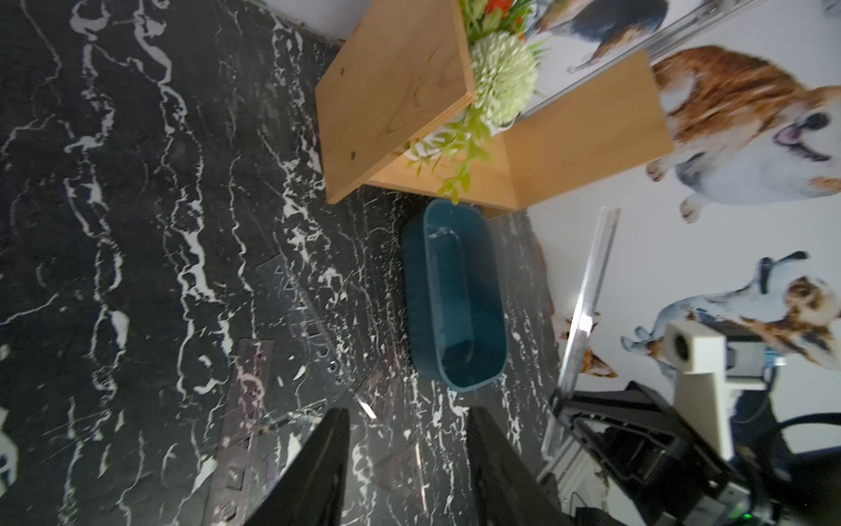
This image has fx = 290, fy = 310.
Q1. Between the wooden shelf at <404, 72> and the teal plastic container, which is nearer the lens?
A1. the wooden shelf

